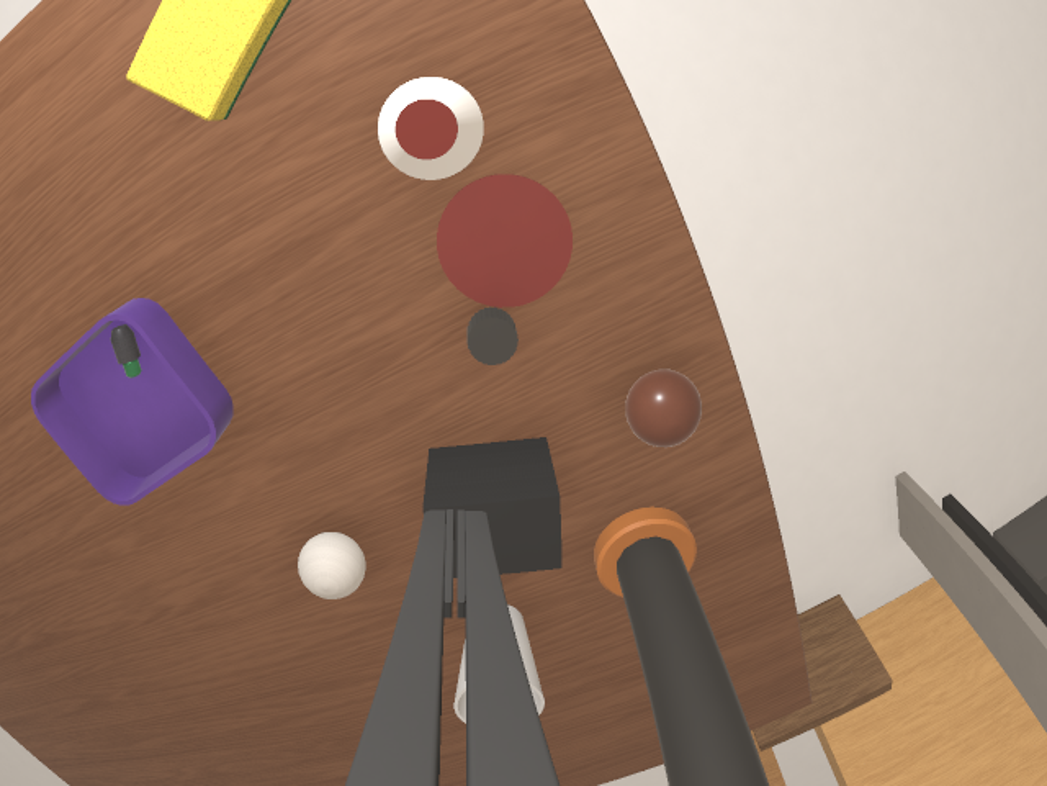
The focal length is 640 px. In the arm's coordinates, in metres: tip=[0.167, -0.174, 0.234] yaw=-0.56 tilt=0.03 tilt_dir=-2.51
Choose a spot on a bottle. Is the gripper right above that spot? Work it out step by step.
Bottle: pixel (431, 128)
Going straight down, the gripper lands at: (461, 273)
Gap right in the image ≈ -0.015 m
Gap up in the image ≈ 0.101 m
Image right, in the arm's axes = (cos(yaw), sin(yaw)) = (cos(-0.56), sin(-0.56)) = (0.847, -0.531)
Image up, in the arm's axes = (-sin(yaw), cos(yaw)) = (0.531, 0.847)
Move = gap right × image right + gap up × image up = -0.015 × (0.847, -0.531) + 0.101 × (0.531, 0.847) = (0.041, 0.094) m
New position = tip + move = (0.167, -0.174) + (0.041, 0.094) = (0.208, -0.080) m
Length of the move = √(0.041² + 0.094²) = 0.103 m
Lined up (within 0.02 m)? 0.103 ≥ 0.02, so no
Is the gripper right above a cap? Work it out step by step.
Cap: pixel (491, 336)
Going straight down, the gripper lands at: (461, 273)
Gap right in the image ≈ 0.020 m
Gap up in the image ≈ -0.038 m
Image right, in the arm's axes = (cos(yaw), sin(yaw)) = (cos(-0.56), sin(-0.56)) = (0.847, -0.531)
Image up, in the arm's axes = (-sin(yaw), cos(yaw)) = (0.531, 0.847)
Move = gap right × image right + gap up × image up = 0.020 × (0.847, -0.531) + (-0.038) × (0.531, 0.847) = (-0.003, -0.043) m
New position = tip + move = (0.167, -0.174) + (-0.003, -0.043) = (0.164, -0.217) m
Length of the move = √((-0.003)² + (-0.043)²) = 0.043 m
Lined up (within 0.02 m)? 0.043 ≥ 0.02, so no
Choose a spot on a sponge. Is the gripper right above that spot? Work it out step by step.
Sponge: pixel (205, 51)
Going straight down, the gripper lands at: (461, 273)
Gap right in the image ≈ -0.164 m
Gap up in the image ≈ 0.159 m
Image right, in the arm's axes = (cos(yaw), sin(yaw)) = (cos(-0.56), sin(-0.56)) = (0.847, -0.531)
Image up, in the arm's axes = (-sin(yaw), cos(yaw)) = (0.531, 0.847)
Move = gap right × image right + gap up × image up = -0.164 × (0.847, -0.531) + 0.159 × (0.531, 0.847) = (-0.054, 0.222) m
New position = tip + move = (0.167, -0.174) + (-0.054, 0.222) = (0.113, 0.048) m
Length of the move = √((-0.054)² + 0.222²) = 0.228 m
Lined up (within 0.02 m)? 0.228 ≥ 0.02, so no
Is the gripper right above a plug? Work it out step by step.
Plug: pixel (126, 349)
Going straight down, the gripper lands at: (461, 273)
Gap right in the image ≈ -0.255 m
Gap up in the image ≈ -0.049 m
Image right, in the arm's axes = (cos(yaw), sin(yaw)) = (cos(-0.56), sin(-0.56)) = (0.847, -0.531)
Image up, in the arm's axes = (-sin(yaw), cos(yaw)) = (0.531, 0.847)
Move = gap right × image right + gap up × image up = -0.255 × (0.847, -0.531) + (-0.049) × (0.531, 0.847) = (-0.242, 0.094) m
New position = tip + move = (0.167, -0.174) + (-0.242, 0.094) = (-0.075, -0.080) m
Length of the move = √((-0.242)² + 0.094²) = 0.260 m
Lined up (within 0.02 m)? 0.260 ≥ 0.02, so no
